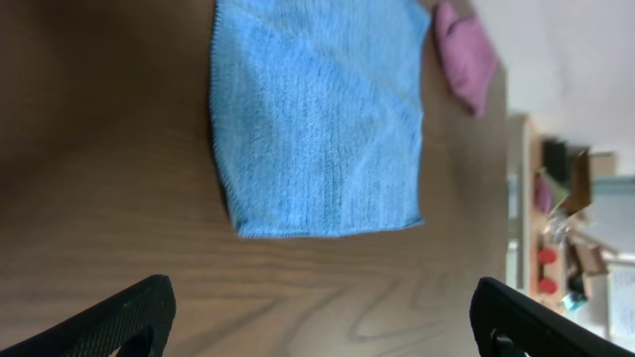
Operator: Along the direction of approach, how far does the blue cloth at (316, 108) lie ahead of the tips in cm? A rough figure will do.
Robot: ~21 cm.
